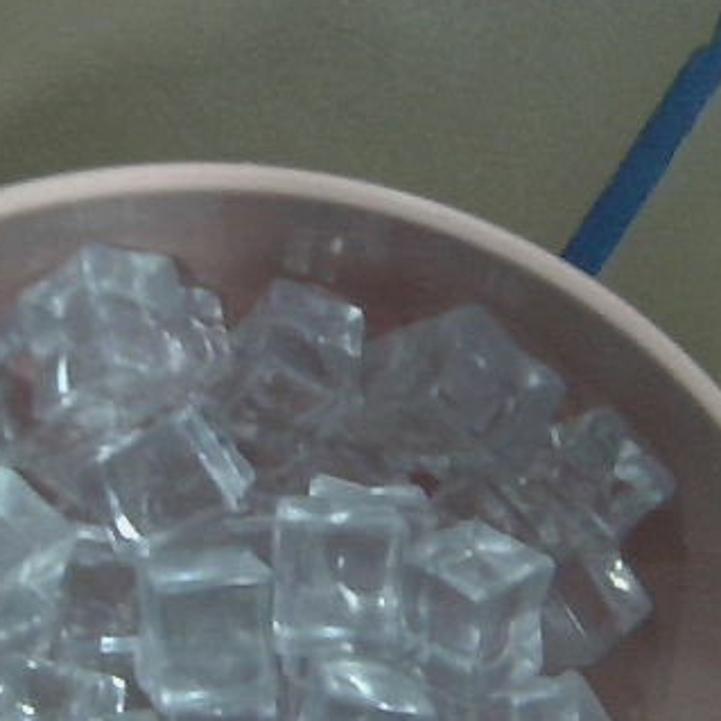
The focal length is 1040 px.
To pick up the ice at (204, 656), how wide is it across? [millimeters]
22 mm.
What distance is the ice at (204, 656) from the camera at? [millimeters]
181 mm.
